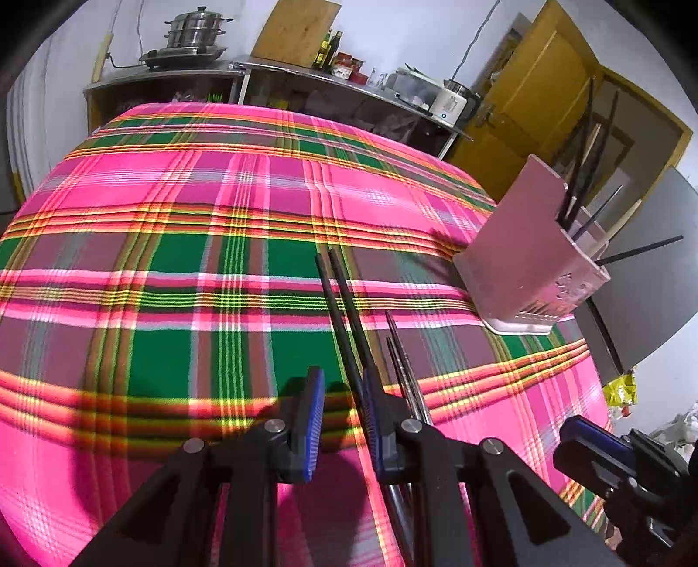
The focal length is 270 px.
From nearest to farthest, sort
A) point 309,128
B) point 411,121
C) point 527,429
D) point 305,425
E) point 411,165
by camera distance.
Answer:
point 305,425 < point 527,429 < point 309,128 < point 411,165 < point 411,121

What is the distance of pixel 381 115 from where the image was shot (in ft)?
4.03

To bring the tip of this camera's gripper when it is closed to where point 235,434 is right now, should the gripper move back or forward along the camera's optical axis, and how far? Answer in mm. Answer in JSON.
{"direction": "back", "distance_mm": 24}

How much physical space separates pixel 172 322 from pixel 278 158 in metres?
0.21

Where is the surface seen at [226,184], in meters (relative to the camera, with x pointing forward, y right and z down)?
(0.201, -0.104, -0.106)

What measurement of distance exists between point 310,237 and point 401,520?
0.20 meters

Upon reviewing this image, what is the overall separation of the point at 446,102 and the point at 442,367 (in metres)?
1.31

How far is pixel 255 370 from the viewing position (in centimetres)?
12.8

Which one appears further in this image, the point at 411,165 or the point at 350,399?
the point at 411,165

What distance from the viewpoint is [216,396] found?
0.11 m

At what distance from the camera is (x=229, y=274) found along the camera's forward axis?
15.4cm

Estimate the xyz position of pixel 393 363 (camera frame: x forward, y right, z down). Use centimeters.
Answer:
(16.1, 2.9, 3.6)

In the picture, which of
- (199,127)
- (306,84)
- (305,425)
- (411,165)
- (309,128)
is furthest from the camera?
(306,84)

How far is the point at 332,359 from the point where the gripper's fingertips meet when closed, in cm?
1.9

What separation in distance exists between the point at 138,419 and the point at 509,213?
29.9 cm

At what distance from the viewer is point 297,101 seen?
1081 mm

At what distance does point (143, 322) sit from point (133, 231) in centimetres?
7.8

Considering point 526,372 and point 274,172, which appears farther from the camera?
point 274,172

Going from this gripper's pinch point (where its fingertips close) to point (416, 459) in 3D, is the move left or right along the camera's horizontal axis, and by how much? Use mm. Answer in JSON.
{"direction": "right", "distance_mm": 20}

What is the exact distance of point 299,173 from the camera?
0.817 feet

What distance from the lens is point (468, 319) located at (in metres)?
0.21

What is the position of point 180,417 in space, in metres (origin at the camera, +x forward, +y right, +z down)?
(0.100, -0.077, 0.052)

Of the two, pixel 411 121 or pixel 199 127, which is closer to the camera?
pixel 199 127

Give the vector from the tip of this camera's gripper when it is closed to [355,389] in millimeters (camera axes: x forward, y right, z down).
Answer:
(12, 6, 11)

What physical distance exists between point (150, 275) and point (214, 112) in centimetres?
34.8

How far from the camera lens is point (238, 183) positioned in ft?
0.68

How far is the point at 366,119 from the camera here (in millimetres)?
1240
